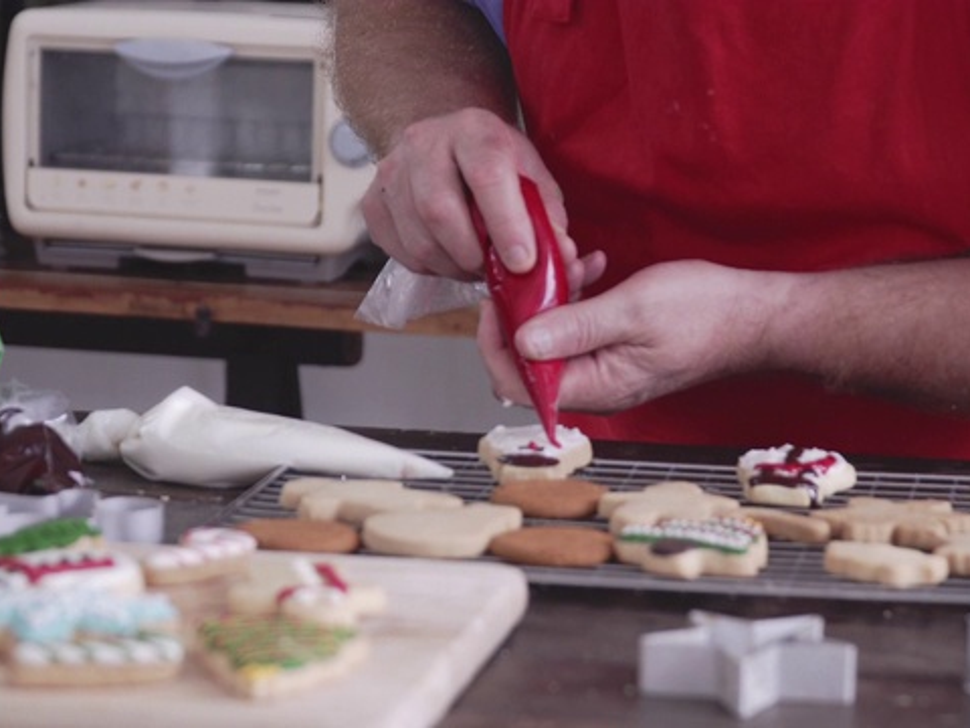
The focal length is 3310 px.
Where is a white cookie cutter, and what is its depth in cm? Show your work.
Position in the image: (748, 662)
Opposite edges: (641, 660), (855, 666)
Apparent size = sqrt((855 - 641)**2 + (666 - 660)**2) = 214 px
True size ~ 8.2 cm
Distance from the camera = focal length * true size / apparent size = 3310 * 8.2 / 214 = 126.8 cm
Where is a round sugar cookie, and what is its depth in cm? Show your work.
Position in the image: (302, 534)
Opposite edges: (237, 526), (358, 540)
Apparent size = sqrt((358 - 237)**2 + (540 - 526)**2) = 122 px
True size ~ 5.3 cm
Distance from the camera = focal length * true size / apparent size = 3310 * 5.3 / 122 = 143.8 cm
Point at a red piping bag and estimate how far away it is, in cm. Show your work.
Position in the image: (530, 302)
Opposite edges: (520, 178), (552, 443)
Apparent size = sqrt((552 - 520)**2 + (443 - 178)**2) = 267 px
True size ~ 12.5 cm
Distance from the camera = focal length * true size / apparent size = 3310 * 12.5 / 267 = 155.0 cm
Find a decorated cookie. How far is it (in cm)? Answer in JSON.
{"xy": [55, 617], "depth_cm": 125.9}
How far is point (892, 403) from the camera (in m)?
1.734
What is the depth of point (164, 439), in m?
1.583
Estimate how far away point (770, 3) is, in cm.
170.9
